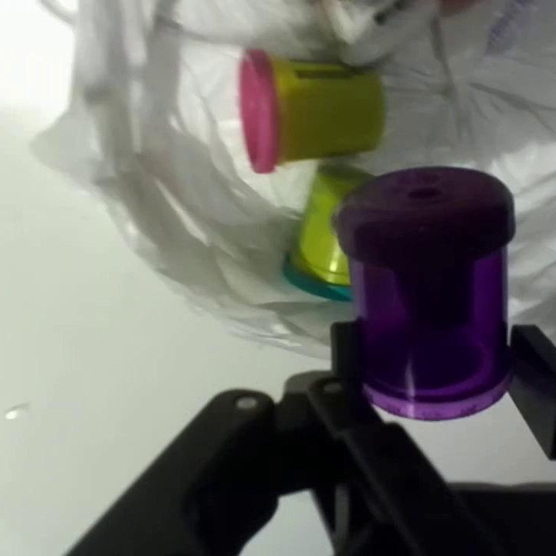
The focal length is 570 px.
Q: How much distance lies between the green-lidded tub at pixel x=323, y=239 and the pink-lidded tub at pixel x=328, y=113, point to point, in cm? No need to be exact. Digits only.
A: 5
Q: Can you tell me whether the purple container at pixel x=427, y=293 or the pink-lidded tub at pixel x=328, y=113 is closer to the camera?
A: purple container
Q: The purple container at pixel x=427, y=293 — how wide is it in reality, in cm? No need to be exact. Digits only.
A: 4
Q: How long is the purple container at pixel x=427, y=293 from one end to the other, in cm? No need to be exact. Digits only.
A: 7
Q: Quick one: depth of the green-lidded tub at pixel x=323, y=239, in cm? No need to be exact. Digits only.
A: 25
